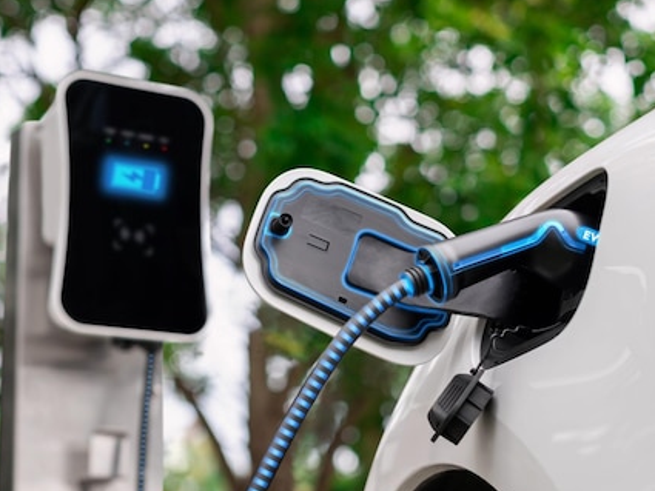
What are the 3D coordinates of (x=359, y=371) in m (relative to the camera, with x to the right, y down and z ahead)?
(0.17, 0.68, 6.89)

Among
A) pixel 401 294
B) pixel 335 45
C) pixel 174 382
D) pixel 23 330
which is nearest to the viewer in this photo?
pixel 401 294

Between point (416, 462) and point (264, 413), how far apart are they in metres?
5.79

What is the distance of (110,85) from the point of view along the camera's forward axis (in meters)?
2.02

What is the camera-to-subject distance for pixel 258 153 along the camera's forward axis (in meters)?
5.49

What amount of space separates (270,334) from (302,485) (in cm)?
346

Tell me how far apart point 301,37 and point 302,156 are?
2.01 feet

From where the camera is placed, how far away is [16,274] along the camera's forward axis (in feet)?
6.69

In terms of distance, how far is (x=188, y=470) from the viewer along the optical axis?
13.4 metres

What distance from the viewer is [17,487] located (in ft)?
6.38

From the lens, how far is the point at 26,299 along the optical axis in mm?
2032

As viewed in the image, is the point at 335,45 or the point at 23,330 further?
the point at 335,45

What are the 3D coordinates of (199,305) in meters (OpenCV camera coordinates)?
(-0.21, 0.10, 2.06)

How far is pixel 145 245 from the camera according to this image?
203cm

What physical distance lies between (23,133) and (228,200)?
15.8 feet

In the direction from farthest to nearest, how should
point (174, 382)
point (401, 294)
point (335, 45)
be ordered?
point (174, 382) → point (335, 45) → point (401, 294)

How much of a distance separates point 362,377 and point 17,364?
5.05 meters

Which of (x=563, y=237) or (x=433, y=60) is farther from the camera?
(x=433, y=60)

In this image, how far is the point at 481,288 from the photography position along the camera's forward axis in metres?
1.22

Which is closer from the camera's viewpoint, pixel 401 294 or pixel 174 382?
pixel 401 294

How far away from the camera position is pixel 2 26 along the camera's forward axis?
6547mm

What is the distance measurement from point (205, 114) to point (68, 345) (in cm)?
43

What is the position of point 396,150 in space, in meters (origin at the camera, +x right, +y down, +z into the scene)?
(0.36, -0.50, 6.69)
